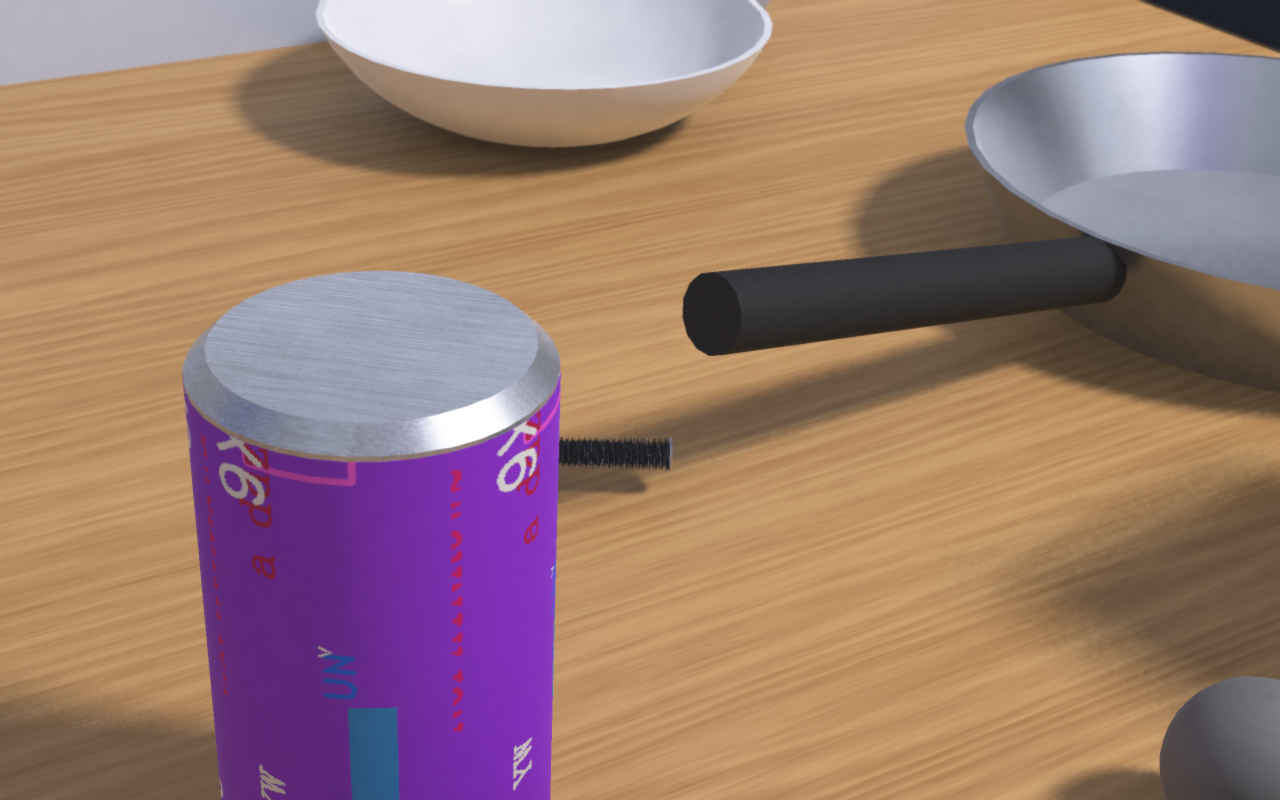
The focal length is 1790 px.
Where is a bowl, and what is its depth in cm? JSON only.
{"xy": [547, 59], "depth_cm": 81.6}
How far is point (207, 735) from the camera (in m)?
0.405
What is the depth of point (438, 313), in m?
0.325
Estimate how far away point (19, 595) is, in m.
0.449
